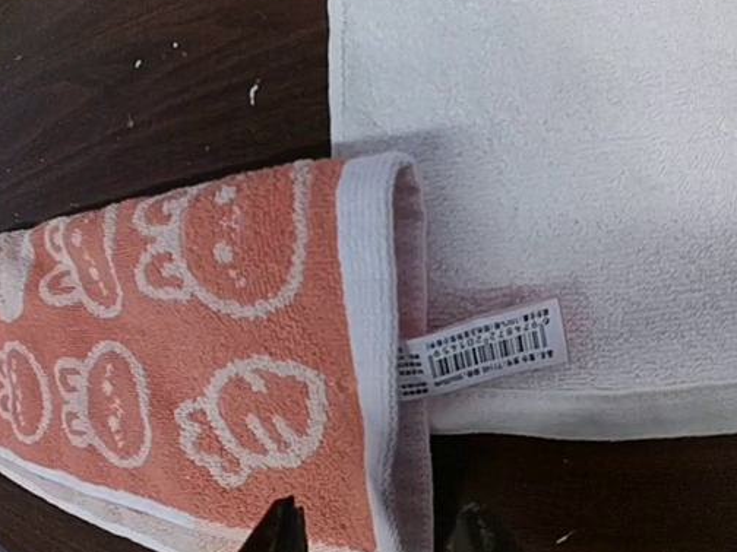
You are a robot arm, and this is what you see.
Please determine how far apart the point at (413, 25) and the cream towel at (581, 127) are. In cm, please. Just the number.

5.4

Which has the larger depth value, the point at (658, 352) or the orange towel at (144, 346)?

orange towel at (144, 346)

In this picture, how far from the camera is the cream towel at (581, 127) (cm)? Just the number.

10.6

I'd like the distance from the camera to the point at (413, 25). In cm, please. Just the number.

12.4

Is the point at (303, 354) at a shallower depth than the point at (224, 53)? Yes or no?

Yes

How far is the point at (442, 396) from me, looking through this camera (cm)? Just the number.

11.7

